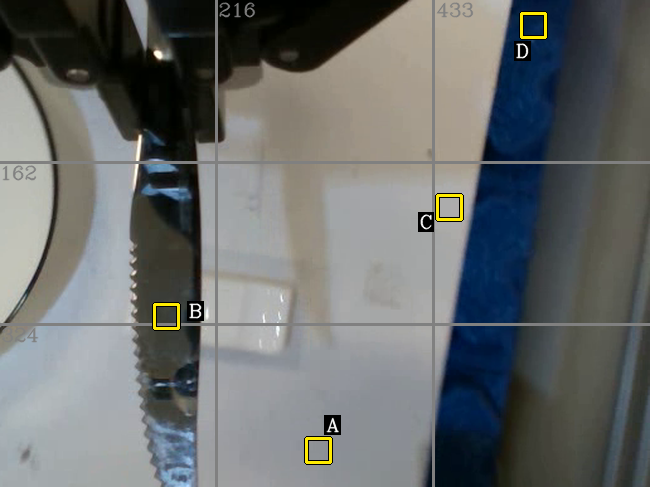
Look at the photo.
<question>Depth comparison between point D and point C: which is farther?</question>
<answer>Point D, by depth.</answer>
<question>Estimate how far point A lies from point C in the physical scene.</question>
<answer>It's about 13.6 cm.</answer>
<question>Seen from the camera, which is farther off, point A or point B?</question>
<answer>My answer is point A.</answer>
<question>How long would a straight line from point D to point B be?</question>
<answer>roughly 50.6 cm</answer>
